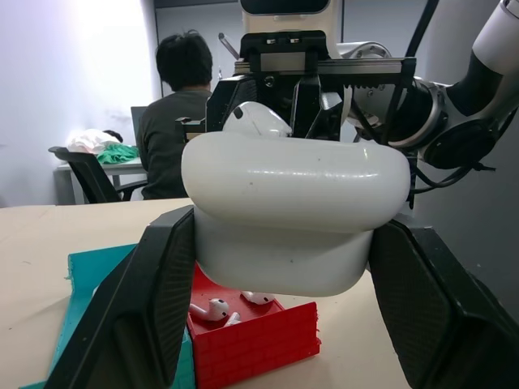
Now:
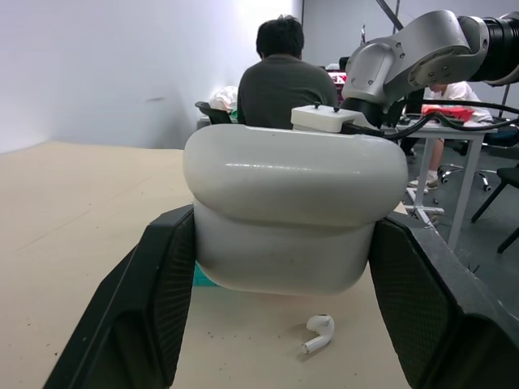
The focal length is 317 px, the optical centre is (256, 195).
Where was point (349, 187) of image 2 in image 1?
moved
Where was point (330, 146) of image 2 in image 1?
moved
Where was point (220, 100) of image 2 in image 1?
[80, 144]
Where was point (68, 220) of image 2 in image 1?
out of view
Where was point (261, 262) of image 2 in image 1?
moved
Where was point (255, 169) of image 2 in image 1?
moved
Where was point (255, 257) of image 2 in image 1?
moved
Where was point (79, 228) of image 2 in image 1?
out of view
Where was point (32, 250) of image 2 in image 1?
out of view
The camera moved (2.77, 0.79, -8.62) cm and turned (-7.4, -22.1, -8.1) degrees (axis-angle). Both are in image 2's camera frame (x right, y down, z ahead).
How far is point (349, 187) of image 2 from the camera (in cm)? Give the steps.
Match in image 1: it moved, so can't triangulate
Depth ~ 7.4 cm
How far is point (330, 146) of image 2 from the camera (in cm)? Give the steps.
Match in image 1: it moved, so can't triangulate
Depth ~ 7.7 cm
